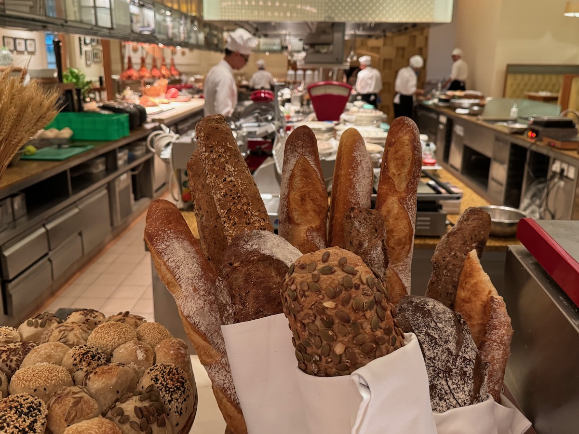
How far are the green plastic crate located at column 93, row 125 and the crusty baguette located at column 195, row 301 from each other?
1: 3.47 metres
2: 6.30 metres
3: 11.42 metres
1
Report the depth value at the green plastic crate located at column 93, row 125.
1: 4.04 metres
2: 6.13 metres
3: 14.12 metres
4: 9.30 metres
1
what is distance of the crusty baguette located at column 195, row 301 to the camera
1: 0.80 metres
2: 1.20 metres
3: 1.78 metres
1
